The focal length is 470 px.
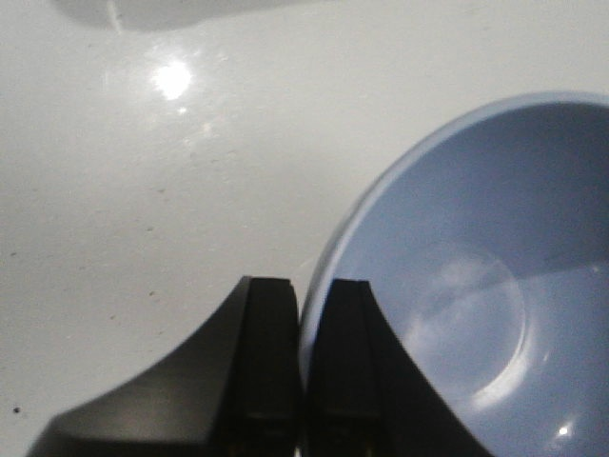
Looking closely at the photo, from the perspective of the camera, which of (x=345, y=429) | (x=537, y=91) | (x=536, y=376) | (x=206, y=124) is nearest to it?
(x=345, y=429)

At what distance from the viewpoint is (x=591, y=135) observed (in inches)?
5.28

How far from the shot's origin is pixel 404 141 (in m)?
0.297

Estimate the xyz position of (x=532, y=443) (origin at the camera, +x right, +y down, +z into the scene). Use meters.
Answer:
(0.075, 0.078, 0.155)

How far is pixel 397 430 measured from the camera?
2.71 inches

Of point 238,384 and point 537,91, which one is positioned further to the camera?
point 537,91

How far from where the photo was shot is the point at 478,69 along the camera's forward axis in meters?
0.311

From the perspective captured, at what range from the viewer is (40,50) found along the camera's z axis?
0.291 meters

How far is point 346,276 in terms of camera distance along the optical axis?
0.458ft

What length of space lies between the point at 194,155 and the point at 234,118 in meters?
0.034

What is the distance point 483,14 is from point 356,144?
13.0cm

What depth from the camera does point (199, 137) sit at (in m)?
0.287

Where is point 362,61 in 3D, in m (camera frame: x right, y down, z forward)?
(0.037, -0.095, 0.306)

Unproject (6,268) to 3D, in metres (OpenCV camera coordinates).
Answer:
(-0.168, 0.034, 0.264)

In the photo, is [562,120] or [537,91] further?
[537,91]

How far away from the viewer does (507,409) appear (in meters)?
0.158

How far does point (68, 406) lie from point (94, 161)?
5.39 inches

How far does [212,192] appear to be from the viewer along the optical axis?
0.281 m

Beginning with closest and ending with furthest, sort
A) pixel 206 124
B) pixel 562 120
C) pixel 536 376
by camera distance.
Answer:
pixel 562 120 < pixel 536 376 < pixel 206 124

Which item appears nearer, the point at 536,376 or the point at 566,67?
the point at 536,376

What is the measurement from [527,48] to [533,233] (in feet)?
0.696

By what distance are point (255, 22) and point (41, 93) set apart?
0.139m

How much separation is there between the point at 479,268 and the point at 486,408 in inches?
1.87
